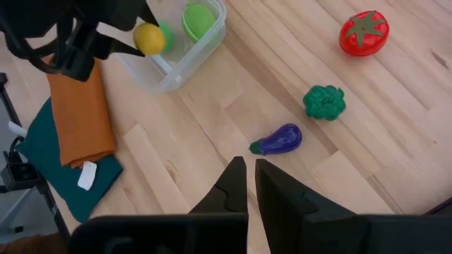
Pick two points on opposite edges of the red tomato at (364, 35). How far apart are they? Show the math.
Real size ≈ 5.1 cm
Edges: (355, 16), (372, 53)
Size in pixels = sqrt((372 - 355)^2 + (53 - 16)^2) = 41 px
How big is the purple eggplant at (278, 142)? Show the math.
Real size ≈ 6.3 cm
Edges: (258, 154), (300, 131)
Size in pixels = sqrt((300 - 258)^2 + (154 - 131)^2) = 48 px
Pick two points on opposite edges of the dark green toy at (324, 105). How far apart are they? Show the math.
Real size ≈ 3.9 cm
Edges: (324, 87), (324, 118)
Size in pixels = 118 - 87 = 31 px
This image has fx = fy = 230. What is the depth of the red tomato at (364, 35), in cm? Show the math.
Depth = focal length * real size / size in pixels = 230 * 5.1 / 41 = 28.6 cm
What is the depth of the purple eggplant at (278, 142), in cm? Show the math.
Depth = focal length * real size / size in pixels = 230 * 6.3 / 48 = 30.2 cm
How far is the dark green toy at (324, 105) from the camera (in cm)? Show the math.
Depth = focal length * real size / size in pixels = 230 * 3.9 / 31 = 28.9 cm
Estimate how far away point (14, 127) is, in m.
0.47
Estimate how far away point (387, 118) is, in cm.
29.7
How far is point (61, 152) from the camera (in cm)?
42.4
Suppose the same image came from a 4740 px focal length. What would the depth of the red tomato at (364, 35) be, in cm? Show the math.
Depth = focal length * real size / size in pixels = 4740 * 5.1 / 41 = 589.6 cm
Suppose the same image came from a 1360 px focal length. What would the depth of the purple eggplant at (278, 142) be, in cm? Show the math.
Depth = focal length * real size / size in pixels = 1360 * 6.3 / 48 = 178.5 cm
